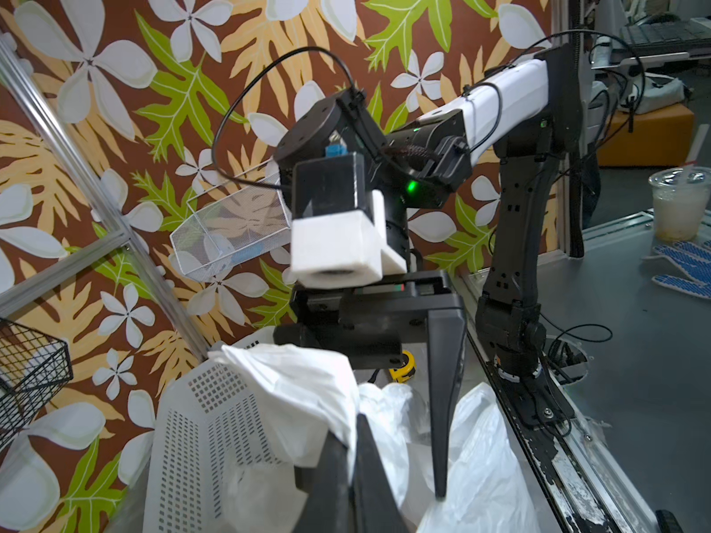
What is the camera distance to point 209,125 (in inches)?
24.46

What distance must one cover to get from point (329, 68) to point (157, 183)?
461mm

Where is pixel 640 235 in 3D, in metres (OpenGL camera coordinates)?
(0.653, 0.068, -0.703)

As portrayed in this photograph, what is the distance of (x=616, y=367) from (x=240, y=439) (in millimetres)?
663

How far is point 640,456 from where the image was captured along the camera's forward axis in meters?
0.381

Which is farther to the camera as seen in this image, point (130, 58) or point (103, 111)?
point (103, 111)

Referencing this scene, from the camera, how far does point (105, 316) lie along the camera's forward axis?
2.115ft

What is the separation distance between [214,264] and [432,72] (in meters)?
0.560

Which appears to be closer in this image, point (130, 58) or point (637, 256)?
point (130, 58)

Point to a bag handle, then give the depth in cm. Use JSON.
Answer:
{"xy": [292, 387], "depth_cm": 9.4}

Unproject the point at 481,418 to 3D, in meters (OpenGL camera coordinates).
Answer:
(0.066, -0.076, -0.162)

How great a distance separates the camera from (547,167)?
37.9cm

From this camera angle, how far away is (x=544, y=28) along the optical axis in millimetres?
550

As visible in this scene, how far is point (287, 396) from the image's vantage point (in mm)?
93

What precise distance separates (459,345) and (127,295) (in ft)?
2.710

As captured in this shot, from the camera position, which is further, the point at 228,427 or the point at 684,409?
the point at 228,427

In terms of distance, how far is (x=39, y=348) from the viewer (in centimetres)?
51.0

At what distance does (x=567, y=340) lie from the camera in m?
0.542
